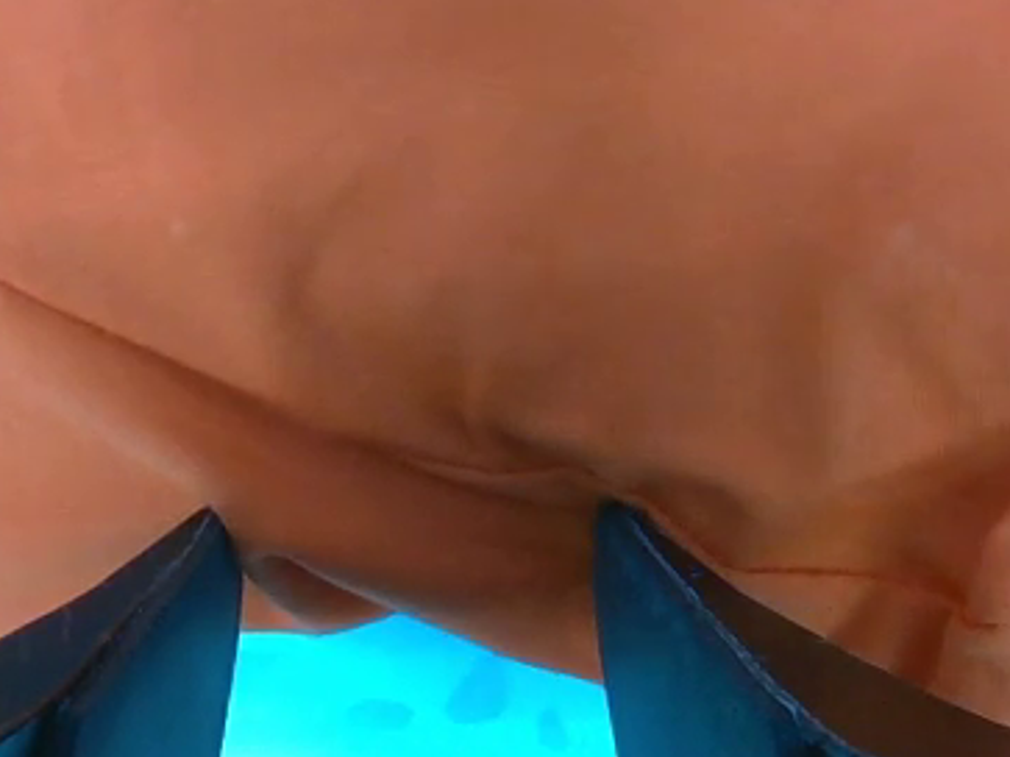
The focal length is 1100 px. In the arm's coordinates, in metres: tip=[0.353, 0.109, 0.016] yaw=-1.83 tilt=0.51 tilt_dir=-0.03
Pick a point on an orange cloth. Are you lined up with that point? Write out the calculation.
Orange cloth: at (388, 140)
Where the gripper would land: (416, 534)
Gap right in the picture ≈ -0.004 m
Gap up in the picture ≈ 0.053 m
Picture right, in the arm's axes = (cos(yaw), sin(yaw)) = (cos(-1.83), sin(-1.83)) = (-0.256, -0.967)
Picture up, in the arm's axes = (-sin(yaw), cos(yaw)) = (0.967, -0.256)
Move = gap right · picture right + gap up · picture up = -0.004 · (-0.256, -0.967) + 0.053 · (0.967, -0.256) = (0.052, -0.010) m
Goal = tip + move = (0.353, 0.109) + (0.052, -0.010) = (0.405, 0.099) m
Distance to move = √(0.052² + (-0.010)²) = 0.053 m
Lined up (within 0.02 m)? 0.053 ≥ 0.02, so no
